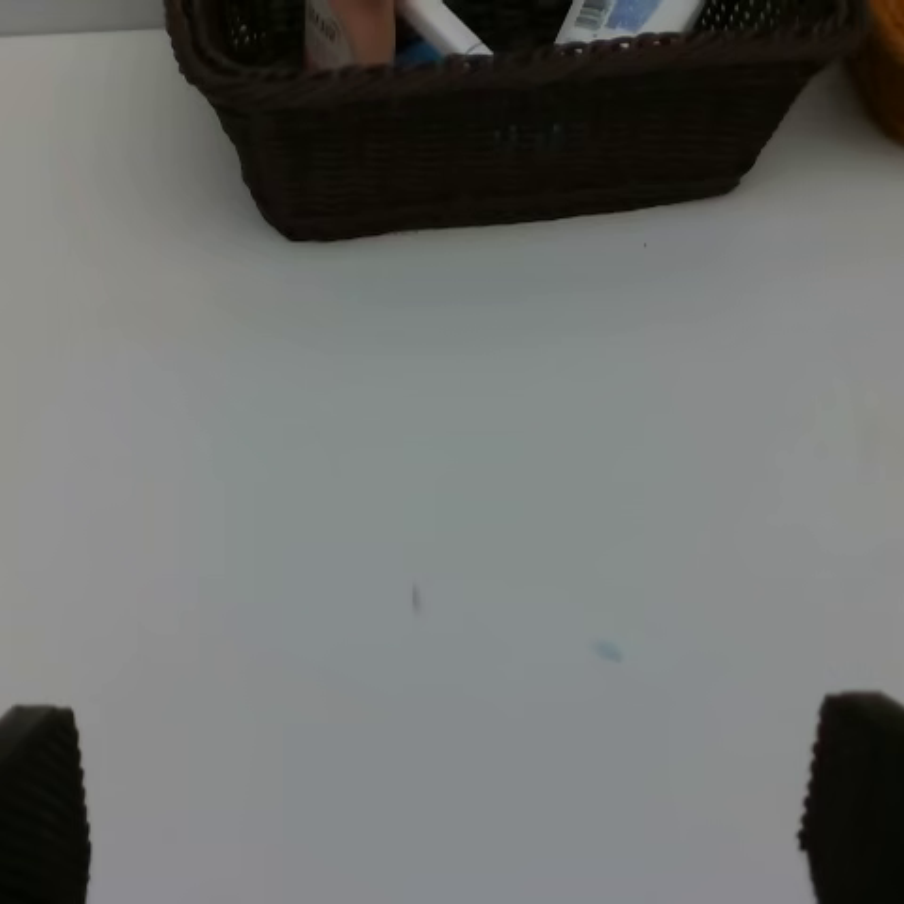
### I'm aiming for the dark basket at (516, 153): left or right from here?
right

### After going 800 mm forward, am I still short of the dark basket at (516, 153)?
no

